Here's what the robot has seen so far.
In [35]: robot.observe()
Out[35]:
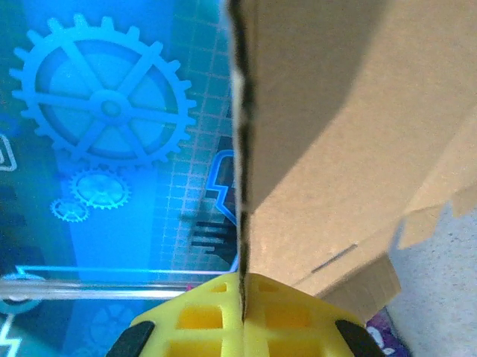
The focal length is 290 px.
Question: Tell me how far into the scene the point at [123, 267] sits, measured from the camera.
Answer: Approx. 0.84 m.

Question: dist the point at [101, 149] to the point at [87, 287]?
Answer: Approx. 0.51 m.

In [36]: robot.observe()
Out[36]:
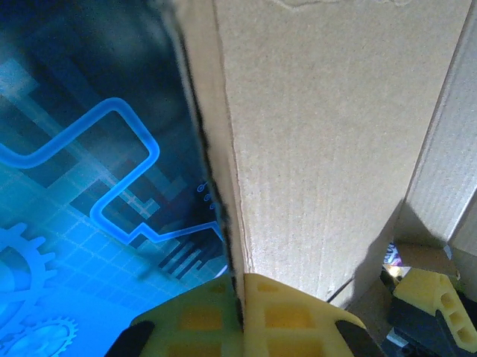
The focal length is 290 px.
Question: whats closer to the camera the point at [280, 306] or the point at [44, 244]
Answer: The point at [280, 306].

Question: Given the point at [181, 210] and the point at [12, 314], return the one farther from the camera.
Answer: The point at [181, 210].

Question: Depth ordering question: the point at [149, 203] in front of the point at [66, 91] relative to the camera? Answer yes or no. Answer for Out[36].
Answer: No.

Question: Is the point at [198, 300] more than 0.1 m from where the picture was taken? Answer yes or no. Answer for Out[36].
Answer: No.

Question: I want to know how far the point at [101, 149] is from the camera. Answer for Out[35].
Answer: Approx. 0.55 m.

